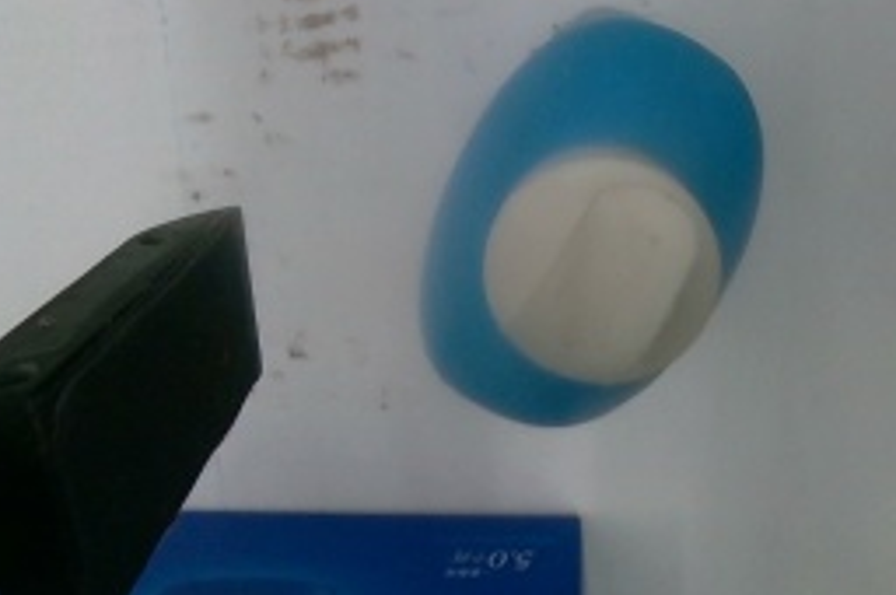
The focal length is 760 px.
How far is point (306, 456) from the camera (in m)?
0.323
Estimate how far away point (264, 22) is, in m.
0.292
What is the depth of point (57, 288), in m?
0.316
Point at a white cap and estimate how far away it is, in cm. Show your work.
Pixel: (603, 271)
Endpoints: (520, 186), (683, 349)
Size in pixels = √((683 - 520)² + (349 - 186)²) = 231 px
True size ≈ 3.2 cm
Distance from the camera = focal length · true size / size in pixels = 760 · 3.2 / 231 = 10.5 cm
